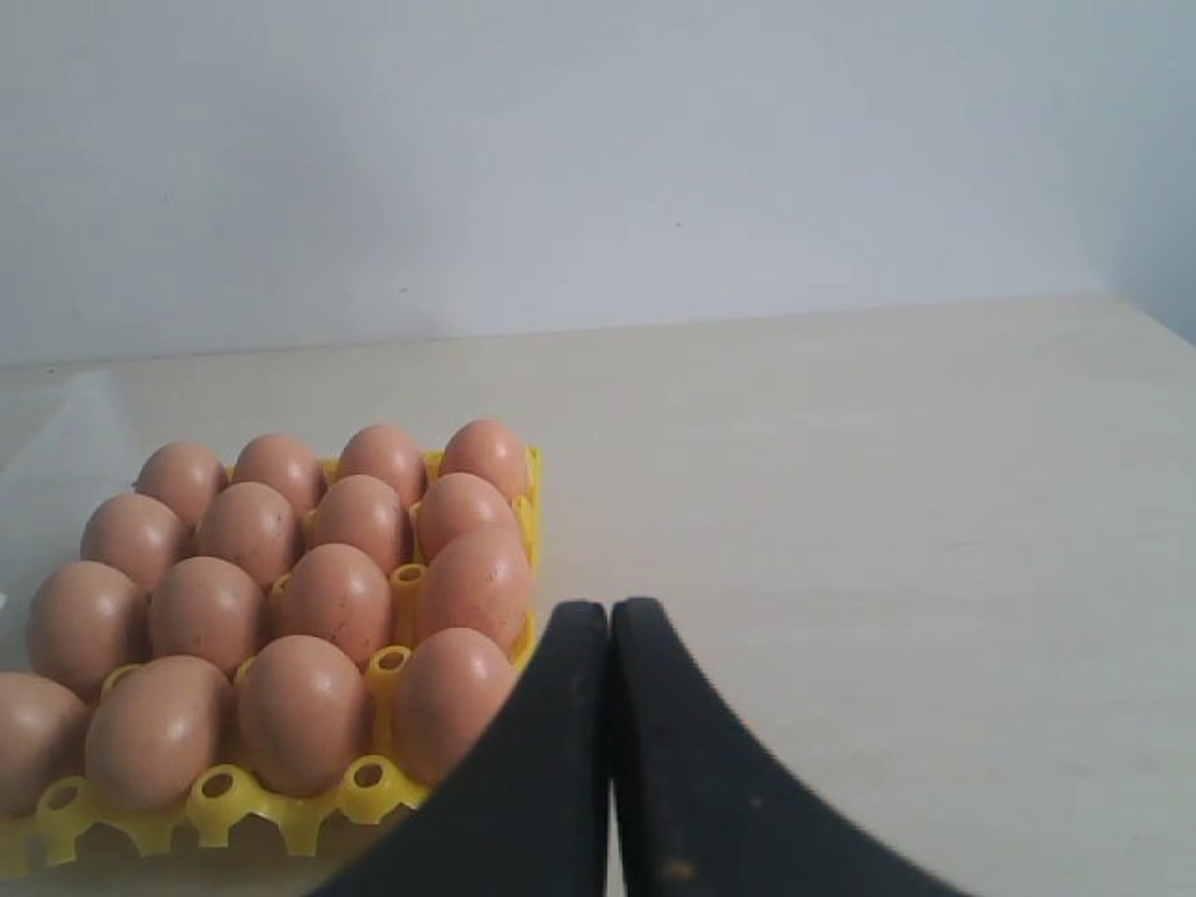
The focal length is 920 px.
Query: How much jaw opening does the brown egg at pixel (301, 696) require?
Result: About 1.6 inches
